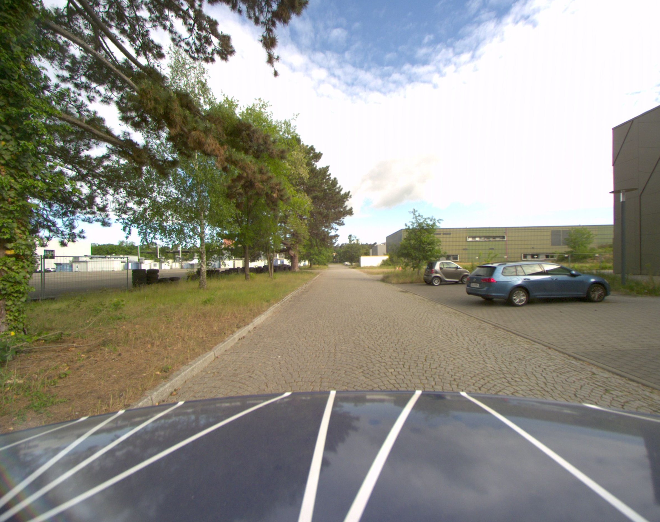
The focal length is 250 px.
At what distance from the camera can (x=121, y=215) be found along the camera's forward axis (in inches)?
363

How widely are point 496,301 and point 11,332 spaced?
425 inches

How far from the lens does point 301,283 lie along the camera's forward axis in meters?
18.2

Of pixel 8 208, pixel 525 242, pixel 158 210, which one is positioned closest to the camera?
pixel 8 208

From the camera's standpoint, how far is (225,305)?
719 centimetres

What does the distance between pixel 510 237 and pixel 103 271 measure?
276ft

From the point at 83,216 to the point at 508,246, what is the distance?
84.2 m

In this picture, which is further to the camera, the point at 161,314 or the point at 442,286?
the point at 442,286

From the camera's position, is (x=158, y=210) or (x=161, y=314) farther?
(x=158, y=210)

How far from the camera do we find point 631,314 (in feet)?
22.9

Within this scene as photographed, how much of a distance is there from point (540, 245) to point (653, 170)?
2649 inches

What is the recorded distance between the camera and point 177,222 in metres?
13.6

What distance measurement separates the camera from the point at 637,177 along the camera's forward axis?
15.6 meters

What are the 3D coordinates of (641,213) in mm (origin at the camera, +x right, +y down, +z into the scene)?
(19284, -2906, 15364)

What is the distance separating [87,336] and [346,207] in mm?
24781

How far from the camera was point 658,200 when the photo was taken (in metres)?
14.5

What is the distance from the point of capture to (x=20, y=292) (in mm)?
3286

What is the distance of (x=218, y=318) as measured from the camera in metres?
6.62

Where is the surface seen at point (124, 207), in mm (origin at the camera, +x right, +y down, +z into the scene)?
(-7075, -1829, 8888)

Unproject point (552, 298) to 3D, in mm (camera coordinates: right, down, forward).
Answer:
(7327, 1234, 8184)

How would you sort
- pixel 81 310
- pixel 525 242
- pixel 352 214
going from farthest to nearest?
pixel 525 242 → pixel 352 214 → pixel 81 310

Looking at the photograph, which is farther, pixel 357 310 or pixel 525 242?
pixel 525 242

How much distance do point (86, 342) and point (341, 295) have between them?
967 cm
